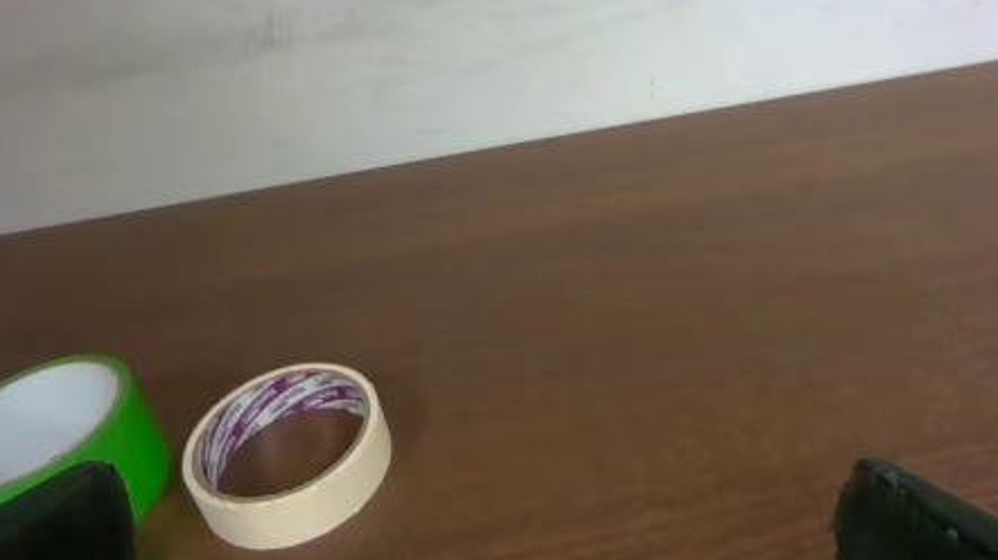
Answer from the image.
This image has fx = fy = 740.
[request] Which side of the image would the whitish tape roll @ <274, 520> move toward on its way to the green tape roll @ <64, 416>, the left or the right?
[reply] Left
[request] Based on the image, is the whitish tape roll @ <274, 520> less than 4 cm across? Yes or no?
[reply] No
